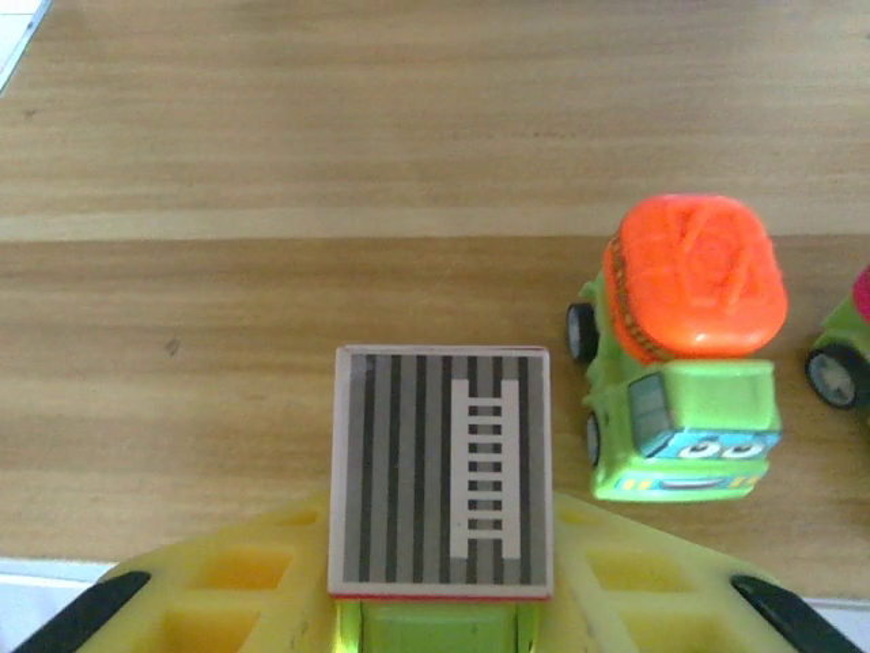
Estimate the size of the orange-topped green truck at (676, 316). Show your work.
Physical size ≈ 5.7 cm
Endpoints: (676, 195), (676, 501)
Apparent size = 501 − 195 = 306 px
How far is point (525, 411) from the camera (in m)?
0.064
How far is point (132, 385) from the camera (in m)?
0.124
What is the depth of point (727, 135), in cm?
14.3
